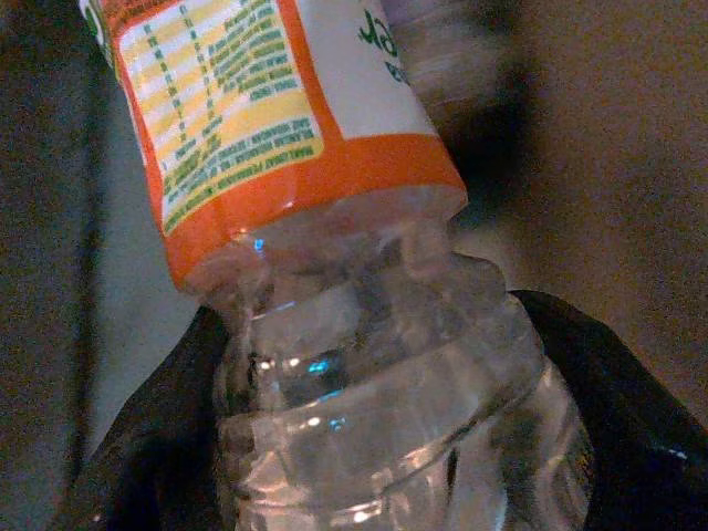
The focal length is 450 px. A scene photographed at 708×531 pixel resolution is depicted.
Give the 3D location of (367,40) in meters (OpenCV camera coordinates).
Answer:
(0.002, -0.036, 0.073)

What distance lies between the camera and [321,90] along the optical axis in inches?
2.60

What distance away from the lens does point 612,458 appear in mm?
66

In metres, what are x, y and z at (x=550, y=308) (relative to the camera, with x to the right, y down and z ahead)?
(0.038, 0.009, 0.086)

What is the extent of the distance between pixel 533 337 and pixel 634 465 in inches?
0.86

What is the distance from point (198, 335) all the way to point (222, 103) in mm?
38

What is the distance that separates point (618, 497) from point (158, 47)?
0.100 m

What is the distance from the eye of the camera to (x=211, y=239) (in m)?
0.065

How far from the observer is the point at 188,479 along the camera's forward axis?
0.063 meters

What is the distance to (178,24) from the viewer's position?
0.243 feet

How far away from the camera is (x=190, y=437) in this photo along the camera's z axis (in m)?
0.064

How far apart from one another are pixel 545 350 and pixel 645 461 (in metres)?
0.023

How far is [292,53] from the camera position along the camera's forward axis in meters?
0.067

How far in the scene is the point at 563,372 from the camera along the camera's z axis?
0.077 metres

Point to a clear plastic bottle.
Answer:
(332, 276)
